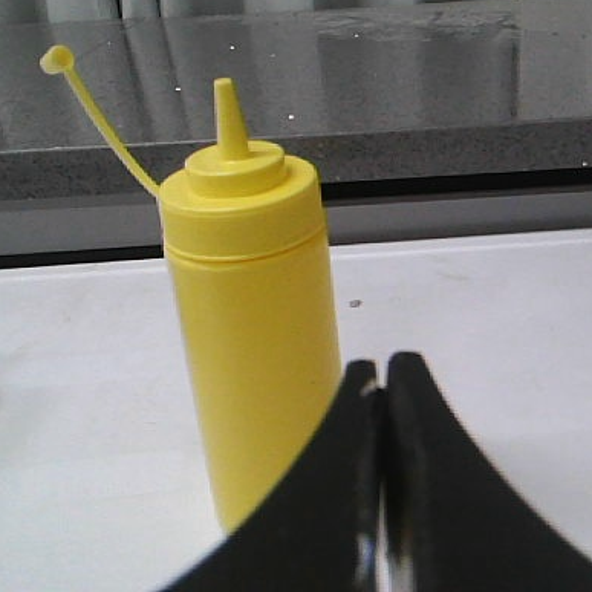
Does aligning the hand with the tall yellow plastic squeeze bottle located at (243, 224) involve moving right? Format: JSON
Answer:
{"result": false}
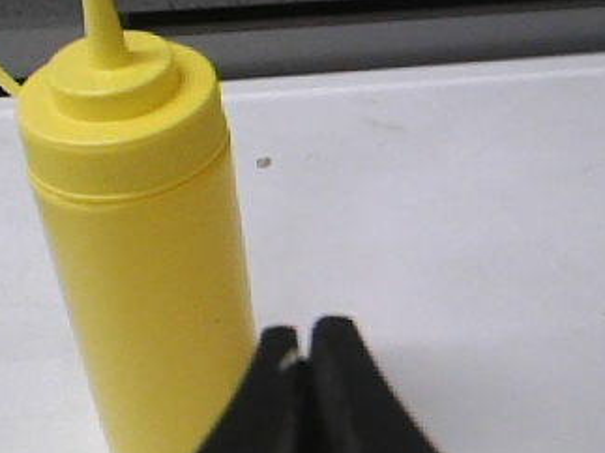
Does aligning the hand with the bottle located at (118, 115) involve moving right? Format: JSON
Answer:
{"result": false}
